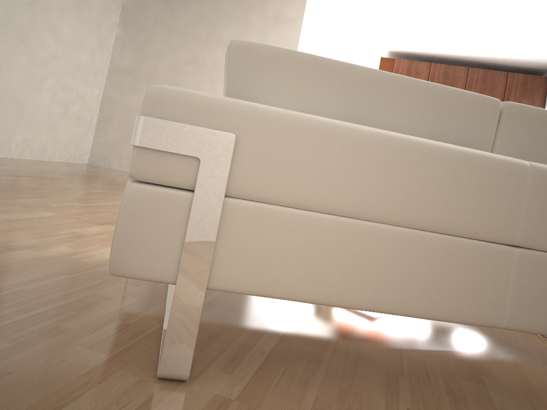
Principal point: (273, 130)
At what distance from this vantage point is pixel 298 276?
0.97 meters

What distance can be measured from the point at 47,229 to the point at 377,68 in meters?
7.72

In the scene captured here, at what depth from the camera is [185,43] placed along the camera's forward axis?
5.97 m

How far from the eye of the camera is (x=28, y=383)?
32.3 inches

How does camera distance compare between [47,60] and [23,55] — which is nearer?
[23,55]

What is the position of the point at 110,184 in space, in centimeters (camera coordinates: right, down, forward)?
(-146, 49, 420)

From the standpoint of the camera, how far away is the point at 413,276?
3.35 ft

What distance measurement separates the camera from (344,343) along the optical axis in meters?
1.31

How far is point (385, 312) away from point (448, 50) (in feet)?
24.2

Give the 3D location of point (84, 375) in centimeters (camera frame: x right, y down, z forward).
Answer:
(-36, 46, 89)

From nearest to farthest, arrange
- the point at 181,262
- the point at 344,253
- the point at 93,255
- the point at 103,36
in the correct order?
the point at 181,262 → the point at 344,253 → the point at 93,255 → the point at 103,36

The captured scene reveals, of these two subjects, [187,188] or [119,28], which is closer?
[187,188]

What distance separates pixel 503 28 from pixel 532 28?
1.13 feet

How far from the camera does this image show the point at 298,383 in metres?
1.02

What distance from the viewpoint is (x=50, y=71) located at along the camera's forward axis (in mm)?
5224

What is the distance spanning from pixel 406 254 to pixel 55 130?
5.27 m

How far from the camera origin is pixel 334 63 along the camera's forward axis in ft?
3.75

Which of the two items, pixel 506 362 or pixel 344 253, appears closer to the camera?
pixel 344 253

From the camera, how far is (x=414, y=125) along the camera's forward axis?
1.19 meters

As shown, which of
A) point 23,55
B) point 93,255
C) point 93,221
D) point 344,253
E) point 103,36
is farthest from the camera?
point 103,36

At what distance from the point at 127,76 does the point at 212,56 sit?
120 centimetres

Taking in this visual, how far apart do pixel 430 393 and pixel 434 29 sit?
6.38 m

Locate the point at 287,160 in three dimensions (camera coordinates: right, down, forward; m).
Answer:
(0.03, 0.06, 0.98)
